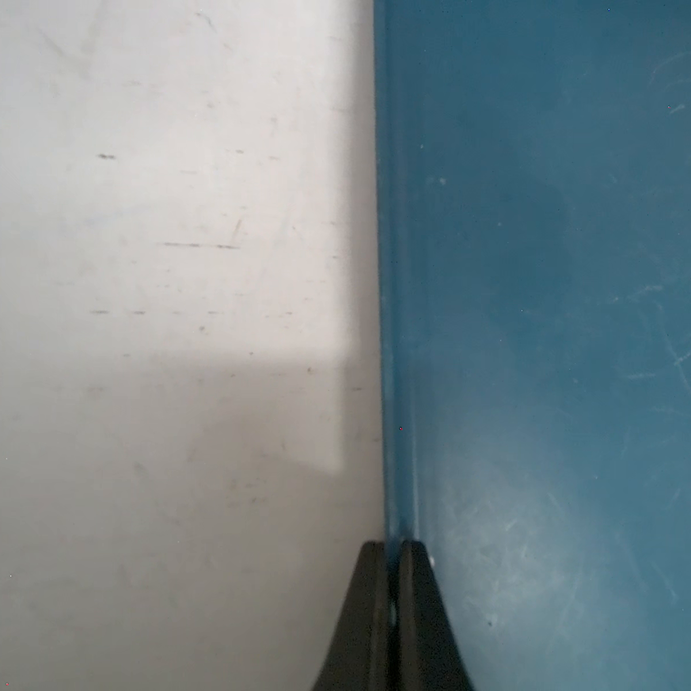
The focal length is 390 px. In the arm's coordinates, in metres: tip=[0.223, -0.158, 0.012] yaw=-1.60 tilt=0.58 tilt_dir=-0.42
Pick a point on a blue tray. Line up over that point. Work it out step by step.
Blue tray: at (643, 166)
Going straight down, the gripper lands at: (400, 556)
Offset right in the picture ~ 0.071 m
Offset up in the picture ~ 0.097 m
Picture right, in the arm's axes = (cos(yaw), sin(yaw)) = (cos(-1.60), sin(-1.60)) = (-0.029, -1.000)
Picture up, in the arm's axes = (-sin(yaw), cos(yaw)) = (1.000, -0.029)
Move = offset right * picture right + offset up * picture up = 0.071 * (-0.029, -1.000) + 0.097 * (1.000, -0.029) = (0.095, -0.074) m
Target = tip + move = (0.223, -0.158) + (0.095, -0.074) = (0.318, -0.232) m
Length of the move = sqrt(0.095**2 + (-0.074)**2) = 0.120 m
Lined up before the move (within 0.02 m)? 0.120 >= 0.02, so no
